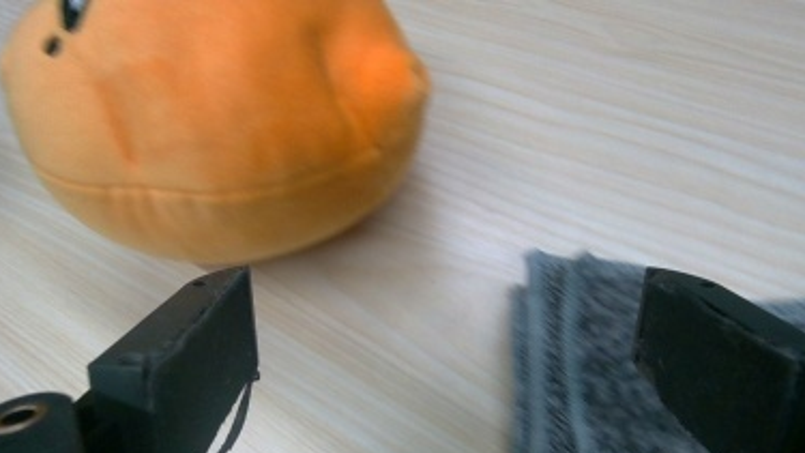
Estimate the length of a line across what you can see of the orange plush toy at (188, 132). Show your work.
True span: about 12.8 cm
Edges: (18, 132), (419, 132)
Span in pixels = 419 - 18 = 401 px
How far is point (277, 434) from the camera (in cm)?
17.3
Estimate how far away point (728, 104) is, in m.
0.216
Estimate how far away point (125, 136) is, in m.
0.134
